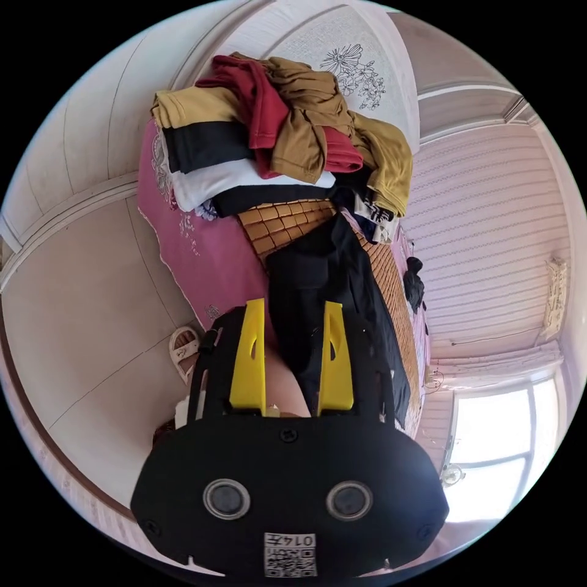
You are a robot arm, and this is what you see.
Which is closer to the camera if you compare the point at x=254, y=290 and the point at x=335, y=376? point at x=335, y=376
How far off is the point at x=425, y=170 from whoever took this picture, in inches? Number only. 49.8
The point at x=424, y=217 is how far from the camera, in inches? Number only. 61.1
